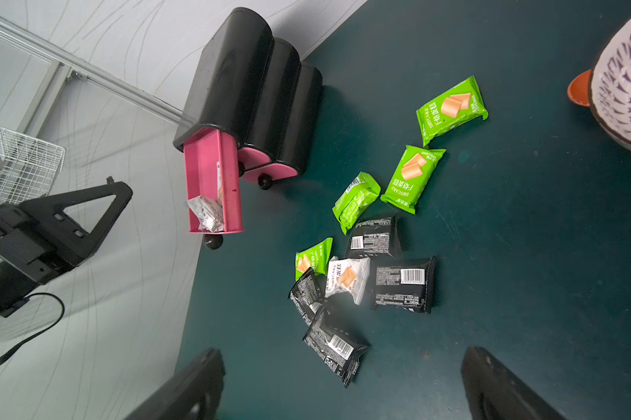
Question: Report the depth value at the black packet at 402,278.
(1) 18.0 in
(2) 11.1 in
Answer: (2) 11.1 in

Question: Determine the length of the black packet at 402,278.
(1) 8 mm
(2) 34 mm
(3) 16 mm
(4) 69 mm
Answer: (4) 69 mm

